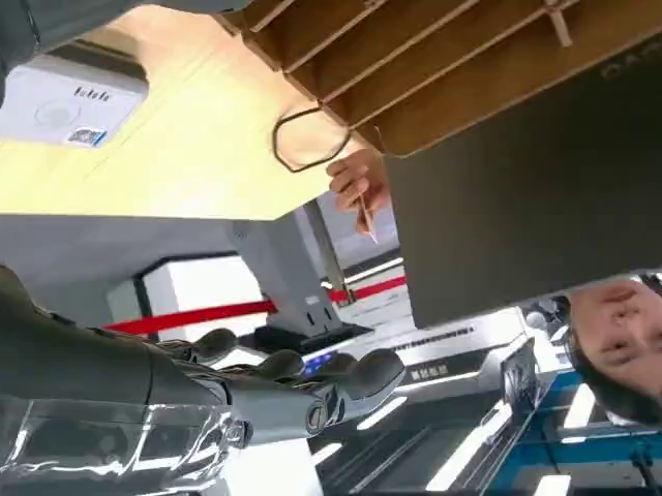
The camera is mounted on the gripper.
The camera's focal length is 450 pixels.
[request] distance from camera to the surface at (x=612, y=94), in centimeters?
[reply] 27.1 cm
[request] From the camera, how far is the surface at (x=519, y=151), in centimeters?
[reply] 29.2 cm
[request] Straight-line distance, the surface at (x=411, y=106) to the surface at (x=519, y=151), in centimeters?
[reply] 8.4 cm
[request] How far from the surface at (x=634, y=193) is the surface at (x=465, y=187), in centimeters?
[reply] 9.0 cm
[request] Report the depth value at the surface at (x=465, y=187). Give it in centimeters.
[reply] 30.5 cm
